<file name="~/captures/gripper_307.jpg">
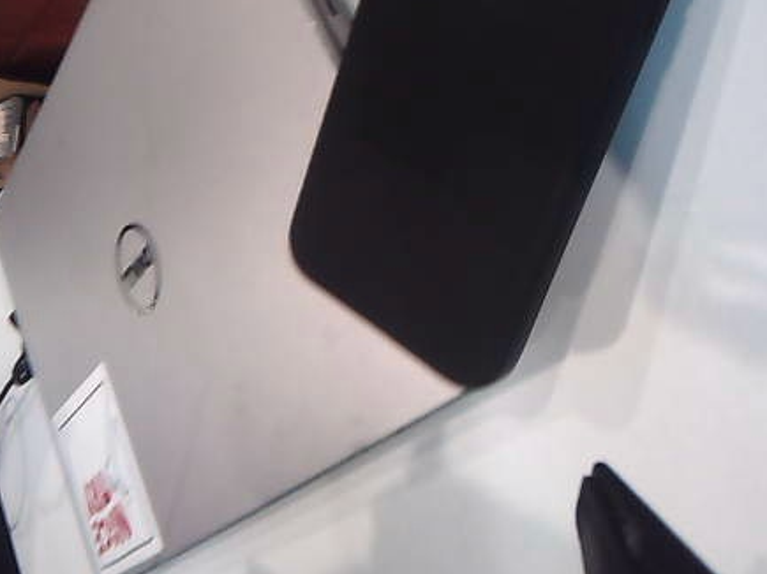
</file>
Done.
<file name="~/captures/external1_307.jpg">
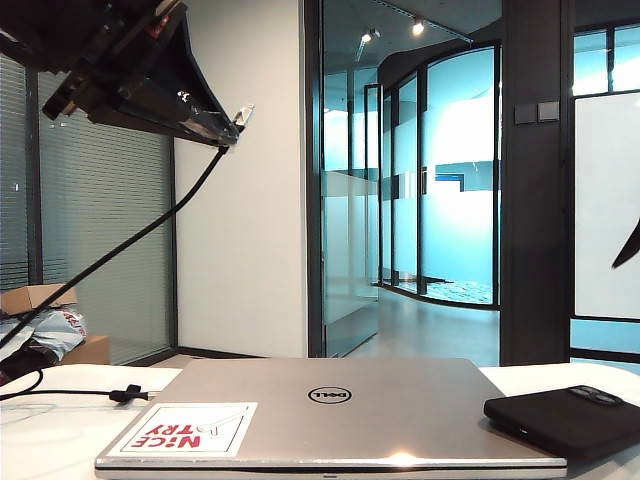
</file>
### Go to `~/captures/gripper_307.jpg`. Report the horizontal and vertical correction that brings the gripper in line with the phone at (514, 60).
Go 4.3 cm to the right and 0.3 cm up.

